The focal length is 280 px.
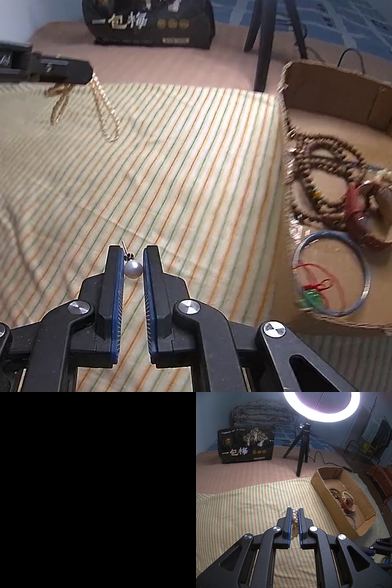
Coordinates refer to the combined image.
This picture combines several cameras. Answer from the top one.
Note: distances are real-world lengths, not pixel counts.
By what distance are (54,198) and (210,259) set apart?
0.515 feet

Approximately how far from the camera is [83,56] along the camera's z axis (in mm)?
424

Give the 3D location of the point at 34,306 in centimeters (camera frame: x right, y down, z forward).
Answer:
(-12.2, 9.1, 17.8)

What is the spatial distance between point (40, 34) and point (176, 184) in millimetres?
578

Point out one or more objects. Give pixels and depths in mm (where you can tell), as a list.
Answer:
- pearl earring (133, 269): 117 mm
- reddish-brown watch (372, 212)
- long brown bead strand (318, 172)
- thin blue-edged bangle (331, 275)

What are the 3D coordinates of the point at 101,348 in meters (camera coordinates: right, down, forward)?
(-0.024, 0.043, 0.064)

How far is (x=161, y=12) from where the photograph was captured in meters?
0.381

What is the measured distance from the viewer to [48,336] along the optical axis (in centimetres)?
6.0

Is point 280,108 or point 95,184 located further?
point 95,184

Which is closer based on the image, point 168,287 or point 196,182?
point 168,287

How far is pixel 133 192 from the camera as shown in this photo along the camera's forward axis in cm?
24.5

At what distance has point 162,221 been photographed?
0.743 ft

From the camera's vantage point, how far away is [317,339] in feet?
0.551

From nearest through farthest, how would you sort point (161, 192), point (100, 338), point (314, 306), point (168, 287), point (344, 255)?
point (100, 338) → point (168, 287) → point (314, 306) → point (344, 255) → point (161, 192)

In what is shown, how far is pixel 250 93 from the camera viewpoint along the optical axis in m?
0.328

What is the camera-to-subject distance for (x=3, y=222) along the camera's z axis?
22.2 cm

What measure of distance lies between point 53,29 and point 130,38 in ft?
0.875
